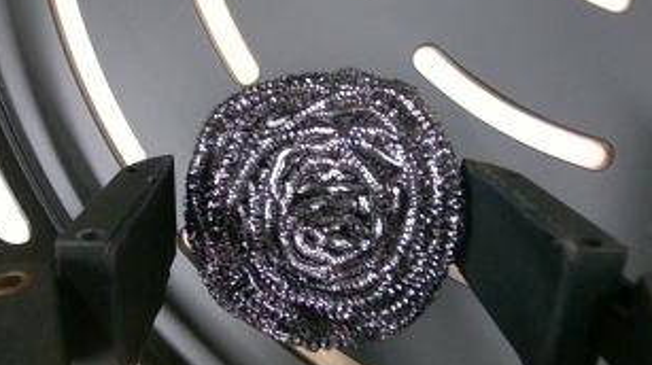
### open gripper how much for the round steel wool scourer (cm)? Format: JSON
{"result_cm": 4.9}

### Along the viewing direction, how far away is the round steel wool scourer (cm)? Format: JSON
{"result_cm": 7.7}

